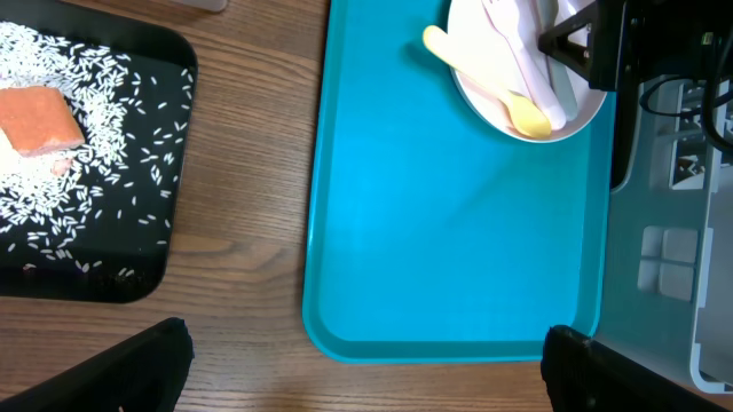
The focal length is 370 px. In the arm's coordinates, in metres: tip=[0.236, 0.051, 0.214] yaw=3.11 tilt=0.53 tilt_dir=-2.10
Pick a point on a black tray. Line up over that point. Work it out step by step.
Black tray: at (138, 235)
Spot straight below the gripper: (294, 249)
Error right in the image ≈ -0.115 m
Error up in the image ≈ 0.012 m
Image right, in the arm's axes = (cos(yaw), sin(yaw)) = (cos(3.11), sin(3.11)) = (-1.000, 0.032)
Image up, in the arm's axes = (-sin(yaw), cos(yaw)) = (-0.032, -1.000)
Move = error right × image right + error up × image up = -0.115 × (-1.000, 0.032) + 0.012 × (-0.032, -1.000) = (0.115, -0.016) m
New position = tip + move = (0.236, 0.051) + (0.115, -0.016) = (0.351, 0.035) m
Length of the move = √(0.115² + (-0.016)²) = 0.116 m
Lined up to begin with (within 0.02 m)? 0.116 ≥ 0.02, so no
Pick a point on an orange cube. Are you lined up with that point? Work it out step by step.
Orange cube: at (41, 118)
Spot straight below the gripper: (294, 249)
Error right in the image ≈ -0.167 m
Error up in the image ≈ 0.091 m
Image right, in the arm's axes = (cos(yaw), sin(yaw)) = (cos(3.11), sin(3.11)) = (-1.000, 0.032)
Image up, in the arm's axes = (-sin(yaw), cos(yaw)) = (-0.032, -1.000)
Move = error right × image right + error up × image up = -0.167 × (-1.000, 0.032) + 0.091 × (-0.032, -1.000) = (0.164, -0.096) m
New position = tip + move = (0.236, 0.051) + (0.164, -0.096) = (0.400, -0.045) m
Length of the move = √(0.164² + (-0.096)²) = 0.190 m
Lined up (within 0.02 m)? 0.190 ≥ 0.02, so no
